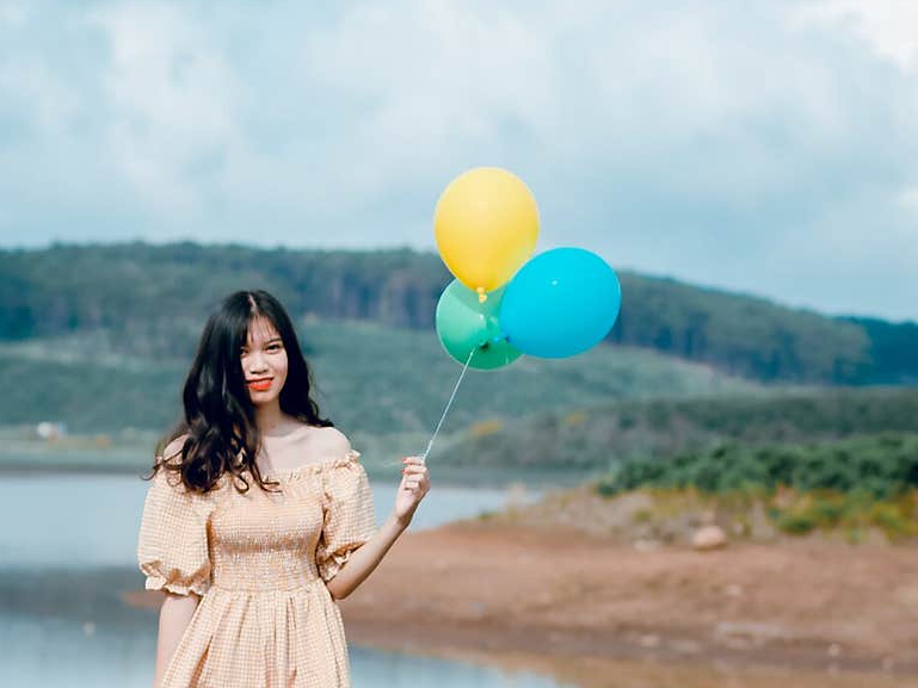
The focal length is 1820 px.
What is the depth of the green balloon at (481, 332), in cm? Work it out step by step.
Edge pixels: (460, 282), (460, 365)
Real size ≈ 20.7 cm
Size in the image = 365 - 282 = 83 px
Depth = focal length · real size / size in the image = 1820 · 20.7 / 83 = 453.9 cm
